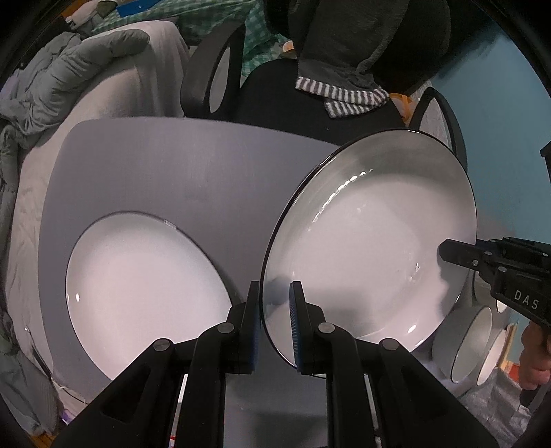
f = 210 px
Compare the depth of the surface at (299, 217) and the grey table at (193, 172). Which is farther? That would be the grey table at (193, 172).
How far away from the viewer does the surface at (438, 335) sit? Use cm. Roughly 18.9 centimetres.
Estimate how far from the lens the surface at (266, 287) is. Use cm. 11.2 centimetres, roughly.
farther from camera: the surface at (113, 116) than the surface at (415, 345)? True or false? True
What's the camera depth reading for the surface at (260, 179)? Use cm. 17.8 centimetres.
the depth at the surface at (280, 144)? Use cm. The camera is 18.2 centimetres from the surface at (280, 144).
